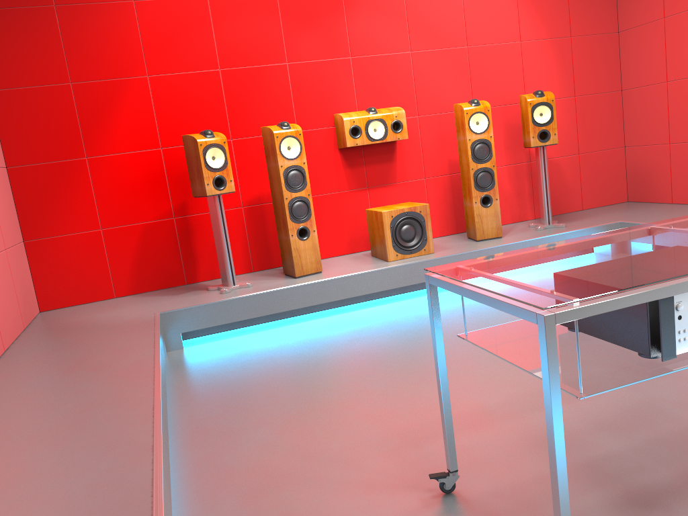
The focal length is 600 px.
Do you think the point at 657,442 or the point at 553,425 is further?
the point at 657,442

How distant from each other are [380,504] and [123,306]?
2.69 metres

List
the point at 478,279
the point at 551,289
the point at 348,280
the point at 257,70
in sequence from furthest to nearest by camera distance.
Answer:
1. the point at 257,70
2. the point at 348,280
3. the point at 478,279
4. the point at 551,289

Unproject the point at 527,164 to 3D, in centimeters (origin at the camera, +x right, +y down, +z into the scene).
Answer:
(158, -81, 513)

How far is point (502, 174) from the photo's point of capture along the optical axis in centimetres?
507

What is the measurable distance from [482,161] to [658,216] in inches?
56.4

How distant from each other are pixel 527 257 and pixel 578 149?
406 cm

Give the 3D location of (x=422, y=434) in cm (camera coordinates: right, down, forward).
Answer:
(29, 64, 217)

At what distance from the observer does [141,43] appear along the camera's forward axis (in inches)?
162

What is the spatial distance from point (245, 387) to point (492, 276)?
174 centimetres

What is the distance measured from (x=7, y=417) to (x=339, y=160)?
3020 mm

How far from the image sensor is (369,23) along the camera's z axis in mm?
4563

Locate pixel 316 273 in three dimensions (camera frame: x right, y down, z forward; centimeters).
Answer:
(-19, 10, 413)

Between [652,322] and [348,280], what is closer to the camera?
[652,322]

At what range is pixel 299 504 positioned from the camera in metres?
1.83

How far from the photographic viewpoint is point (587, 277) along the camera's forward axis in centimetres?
134

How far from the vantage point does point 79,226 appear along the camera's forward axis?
163 inches

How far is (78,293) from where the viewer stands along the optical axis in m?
4.18

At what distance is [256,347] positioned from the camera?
3.49 m

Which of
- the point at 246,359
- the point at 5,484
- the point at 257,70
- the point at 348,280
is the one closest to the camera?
the point at 5,484

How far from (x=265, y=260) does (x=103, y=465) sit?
2.89m

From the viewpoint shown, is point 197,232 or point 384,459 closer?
point 384,459

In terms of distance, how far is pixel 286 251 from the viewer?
4.12m
